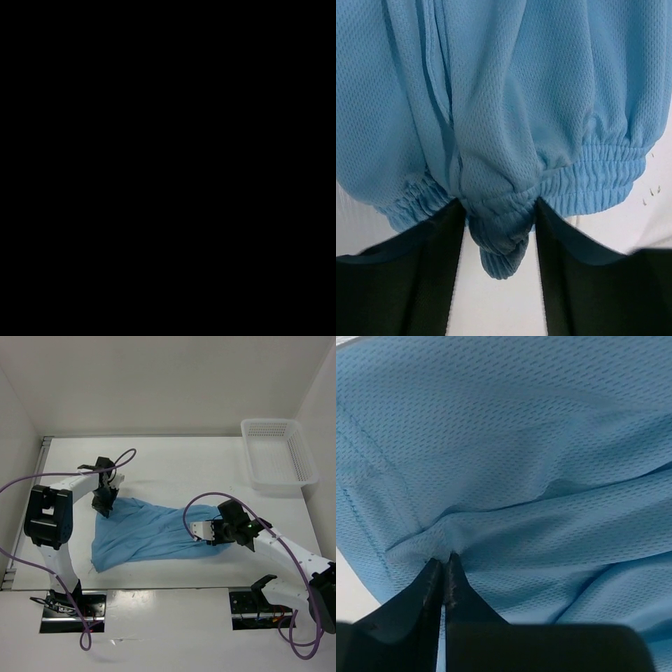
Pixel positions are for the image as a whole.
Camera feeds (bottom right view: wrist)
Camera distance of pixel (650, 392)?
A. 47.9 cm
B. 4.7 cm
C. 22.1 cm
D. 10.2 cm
D.
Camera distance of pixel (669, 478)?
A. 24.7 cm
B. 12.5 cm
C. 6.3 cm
B.
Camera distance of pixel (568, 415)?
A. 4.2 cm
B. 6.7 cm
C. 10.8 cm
C.
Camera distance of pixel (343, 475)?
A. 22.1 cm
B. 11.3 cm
B.
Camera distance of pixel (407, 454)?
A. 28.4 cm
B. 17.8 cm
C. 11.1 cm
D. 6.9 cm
C.
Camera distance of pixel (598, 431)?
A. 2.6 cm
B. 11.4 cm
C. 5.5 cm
B.
